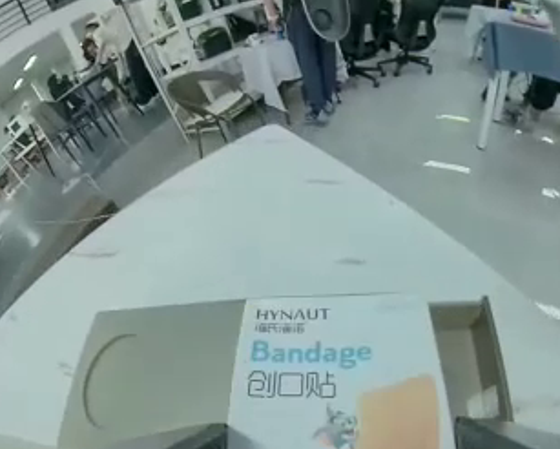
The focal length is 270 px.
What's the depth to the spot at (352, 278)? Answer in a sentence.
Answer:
Along the camera's viewing axis, the spot at (352, 278) is 0.248 metres out.
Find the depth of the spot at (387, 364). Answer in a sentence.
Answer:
The spot at (387, 364) has a depth from the camera of 0.085 metres.
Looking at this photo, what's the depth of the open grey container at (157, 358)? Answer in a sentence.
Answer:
The depth of the open grey container at (157, 358) is 0.197 metres.
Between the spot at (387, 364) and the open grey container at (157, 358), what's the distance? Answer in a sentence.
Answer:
The 3D distance between the spot at (387, 364) and the open grey container at (157, 358) comes to 0.185 metres.
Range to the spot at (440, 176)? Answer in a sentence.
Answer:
From the lens, the spot at (440, 176) is about 1.473 metres away.
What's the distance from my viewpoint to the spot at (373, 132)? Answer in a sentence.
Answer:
From where the picture was taken, the spot at (373, 132) is about 2.027 metres away.
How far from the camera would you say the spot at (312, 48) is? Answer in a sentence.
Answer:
Along the camera's viewing axis, the spot at (312, 48) is 1.906 metres out.
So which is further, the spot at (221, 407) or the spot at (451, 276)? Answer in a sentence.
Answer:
Of the spot at (221, 407) and the spot at (451, 276), the more remote from the camera is the spot at (451, 276).
